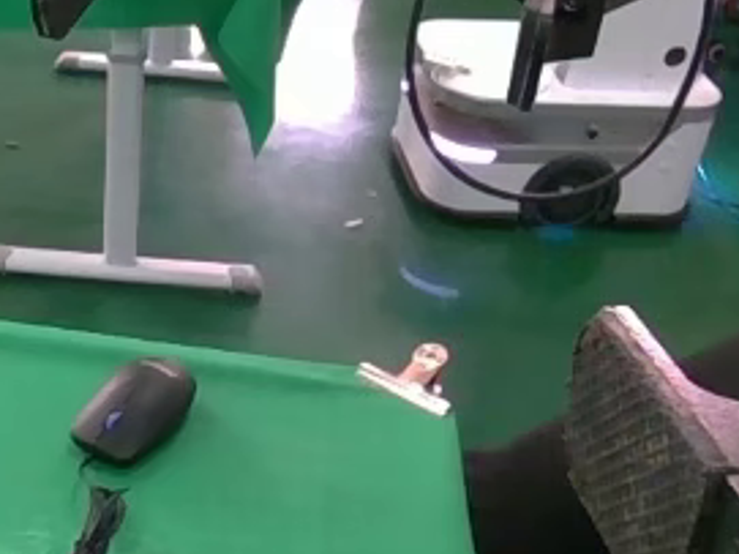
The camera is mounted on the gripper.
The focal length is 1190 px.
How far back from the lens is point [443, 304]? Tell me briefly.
The estimated depth of point [443, 304] from the camera is 222 centimetres.
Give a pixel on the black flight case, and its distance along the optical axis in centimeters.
I can't spot any black flight case.
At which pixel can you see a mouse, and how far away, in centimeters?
[132, 410], 80 centimetres
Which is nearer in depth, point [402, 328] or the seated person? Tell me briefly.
I can't find the seated person in this picture.
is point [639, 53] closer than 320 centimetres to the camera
yes
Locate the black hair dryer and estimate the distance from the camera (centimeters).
This photo doesn't show any black hair dryer.
